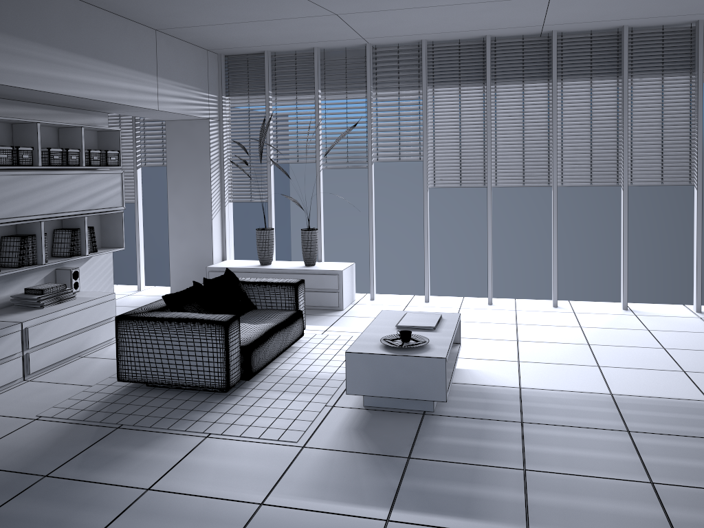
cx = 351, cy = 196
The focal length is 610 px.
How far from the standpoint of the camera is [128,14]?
224 inches

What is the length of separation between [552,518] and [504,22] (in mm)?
4827

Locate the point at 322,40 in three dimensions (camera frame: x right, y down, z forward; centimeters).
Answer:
(-34, -179, 697)

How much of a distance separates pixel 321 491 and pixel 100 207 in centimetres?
396

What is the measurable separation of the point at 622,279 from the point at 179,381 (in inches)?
188

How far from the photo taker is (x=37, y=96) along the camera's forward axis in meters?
5.05

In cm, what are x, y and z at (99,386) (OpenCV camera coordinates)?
(-187, 140, 448)

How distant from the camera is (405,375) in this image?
383 centimetres

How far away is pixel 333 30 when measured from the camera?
255 inches

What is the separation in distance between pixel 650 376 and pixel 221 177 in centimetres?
526

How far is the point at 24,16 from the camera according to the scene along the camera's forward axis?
458 cm

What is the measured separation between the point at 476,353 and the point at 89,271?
392cm

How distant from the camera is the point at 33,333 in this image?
185 inches

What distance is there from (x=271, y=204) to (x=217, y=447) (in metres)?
4.33

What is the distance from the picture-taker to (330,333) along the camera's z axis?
5834mm

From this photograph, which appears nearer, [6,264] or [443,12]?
[6,264]

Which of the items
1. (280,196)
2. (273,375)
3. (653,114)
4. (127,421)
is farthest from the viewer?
(280,196)

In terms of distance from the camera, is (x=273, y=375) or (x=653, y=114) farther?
(x=653, y=114)

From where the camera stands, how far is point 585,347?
523 cm

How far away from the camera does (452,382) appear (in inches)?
174

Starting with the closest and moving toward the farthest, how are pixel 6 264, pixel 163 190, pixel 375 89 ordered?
pixel 6 264, pixel 375 89, pixel 163 190

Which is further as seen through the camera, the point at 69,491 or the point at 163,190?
the point at 163,190

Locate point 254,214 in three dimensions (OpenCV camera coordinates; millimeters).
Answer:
(-2991, 557, 18501)
